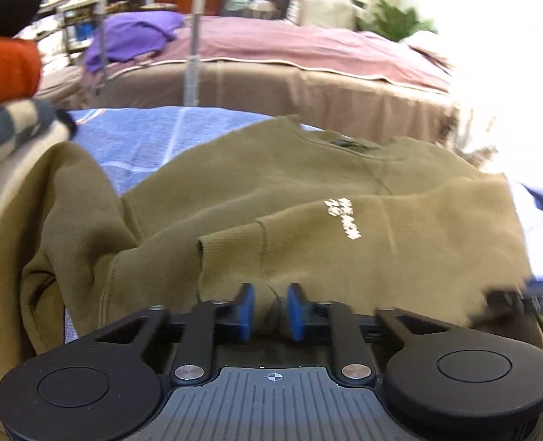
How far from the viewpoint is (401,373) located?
54mm

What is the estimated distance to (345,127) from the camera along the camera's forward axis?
82.1 cm

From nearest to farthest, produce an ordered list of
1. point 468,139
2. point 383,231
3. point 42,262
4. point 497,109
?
1. point 42,262
2. point 383,231
3. point 497,109
4. point 468,139

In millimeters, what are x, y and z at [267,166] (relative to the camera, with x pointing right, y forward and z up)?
(-5, 322, 62)

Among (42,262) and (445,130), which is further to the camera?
(445,130)

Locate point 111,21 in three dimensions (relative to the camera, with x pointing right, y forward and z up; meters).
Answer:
(-0.512, 0.635, 0.638)

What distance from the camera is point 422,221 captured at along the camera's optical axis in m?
0.29

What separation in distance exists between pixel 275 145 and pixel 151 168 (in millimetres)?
155

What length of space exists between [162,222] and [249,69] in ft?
1.85

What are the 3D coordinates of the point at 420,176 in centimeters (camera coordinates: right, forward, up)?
(20.6, 35.2, 6.1)

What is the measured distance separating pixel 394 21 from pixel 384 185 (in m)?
1.91

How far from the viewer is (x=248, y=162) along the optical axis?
0.32 meters

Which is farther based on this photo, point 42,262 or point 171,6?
point 171,6

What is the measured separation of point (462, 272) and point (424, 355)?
0.26m

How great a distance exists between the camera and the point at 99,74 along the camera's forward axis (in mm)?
607

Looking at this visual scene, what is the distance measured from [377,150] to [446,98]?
70.6cm

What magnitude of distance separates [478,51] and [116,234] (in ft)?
4.73

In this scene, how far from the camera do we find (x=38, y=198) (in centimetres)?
19.6

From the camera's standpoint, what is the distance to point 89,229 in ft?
0.59

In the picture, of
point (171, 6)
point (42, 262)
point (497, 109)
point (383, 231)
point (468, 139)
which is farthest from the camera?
point (171, 6)

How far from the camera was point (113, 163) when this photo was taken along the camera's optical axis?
30.3cm

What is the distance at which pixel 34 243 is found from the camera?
189 mm

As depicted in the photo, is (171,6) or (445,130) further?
(171,6)
